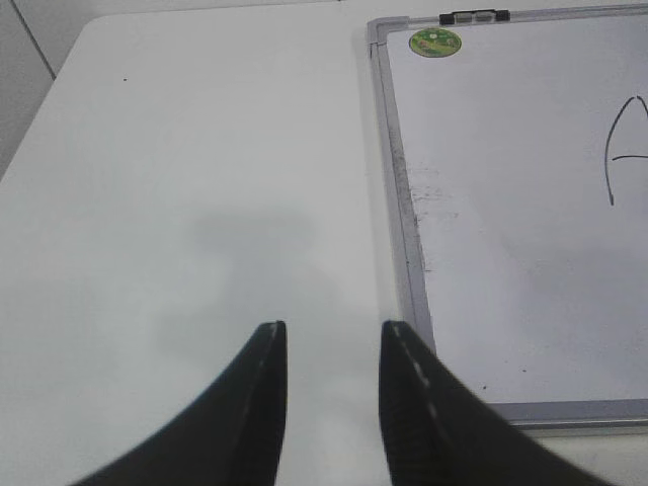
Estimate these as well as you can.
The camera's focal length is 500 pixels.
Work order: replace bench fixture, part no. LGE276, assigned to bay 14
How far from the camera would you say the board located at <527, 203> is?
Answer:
39.6 centimeters
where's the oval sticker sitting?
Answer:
The oval sticker is on the whiteboard, in its top left corner by the frame.
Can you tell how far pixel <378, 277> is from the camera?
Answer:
36.0 centimeters
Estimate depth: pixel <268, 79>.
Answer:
52.4 centimeters
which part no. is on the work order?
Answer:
LGE276
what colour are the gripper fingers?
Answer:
The gripper fingers are black.
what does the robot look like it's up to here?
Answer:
It seems to be working with a small whiteboard that has pen marks on it, though the exact task isn't clear.
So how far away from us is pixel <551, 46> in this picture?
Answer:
52.7 centimeters
